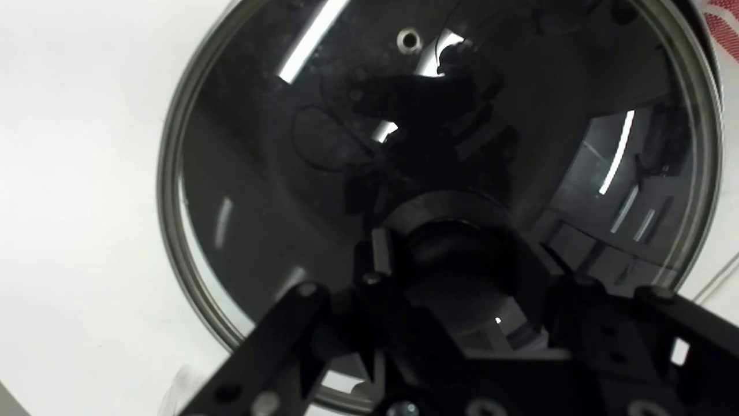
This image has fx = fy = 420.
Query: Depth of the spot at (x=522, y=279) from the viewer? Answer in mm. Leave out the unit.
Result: 148
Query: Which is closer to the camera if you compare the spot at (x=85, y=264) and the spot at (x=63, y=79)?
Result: spot at (x=63, y=79)
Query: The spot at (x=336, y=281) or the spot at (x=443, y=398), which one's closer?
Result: spot at (x=443, y=398)
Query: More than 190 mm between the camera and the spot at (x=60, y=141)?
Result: yes
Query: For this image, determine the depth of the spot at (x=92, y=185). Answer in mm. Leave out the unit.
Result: 329
